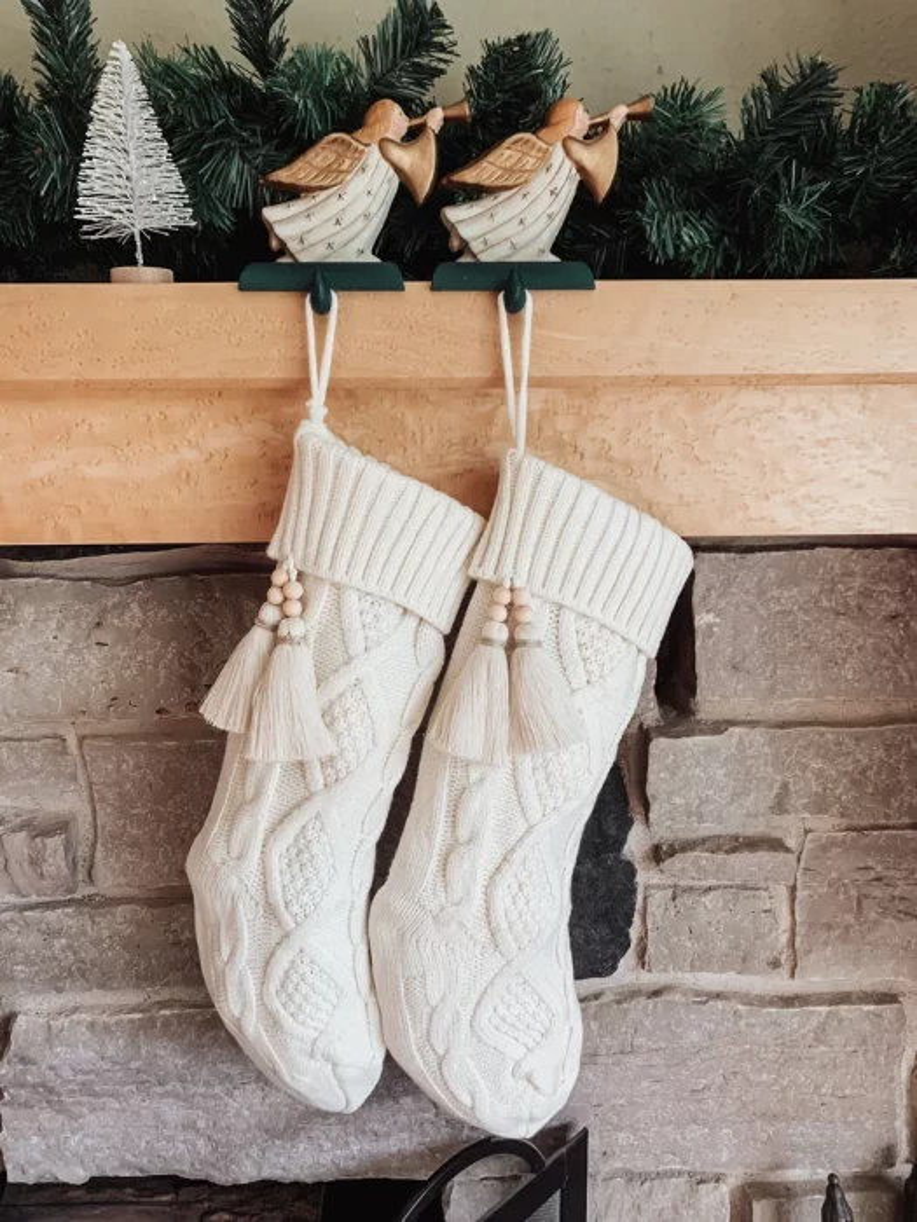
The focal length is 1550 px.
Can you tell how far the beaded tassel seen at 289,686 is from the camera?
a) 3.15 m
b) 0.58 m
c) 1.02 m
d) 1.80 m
c) 1.02 m

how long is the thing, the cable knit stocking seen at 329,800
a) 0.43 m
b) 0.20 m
a) 0.43 m

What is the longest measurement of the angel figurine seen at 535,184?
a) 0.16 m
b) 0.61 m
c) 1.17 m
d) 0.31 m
a) 0.16 m

